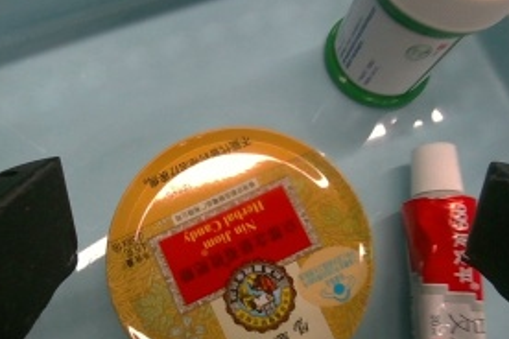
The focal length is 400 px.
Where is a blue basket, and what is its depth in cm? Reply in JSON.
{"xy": [8, 76], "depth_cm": 13.8}
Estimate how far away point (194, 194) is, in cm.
10.7
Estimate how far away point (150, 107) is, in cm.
13.9
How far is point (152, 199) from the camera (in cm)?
10.6
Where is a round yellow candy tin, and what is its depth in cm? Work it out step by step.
Location: (242, 253)
Edges: (107, 262), (371, 262)
Apparent size = 371 - 107 = 264 px
Physical size ≈ 6.9 cm
Depth = focal length · physical size / apparent size = 400 · 6.9 / 264 = 10.5 cm
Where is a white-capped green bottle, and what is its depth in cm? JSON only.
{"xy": [402, 26], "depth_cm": 10.7}
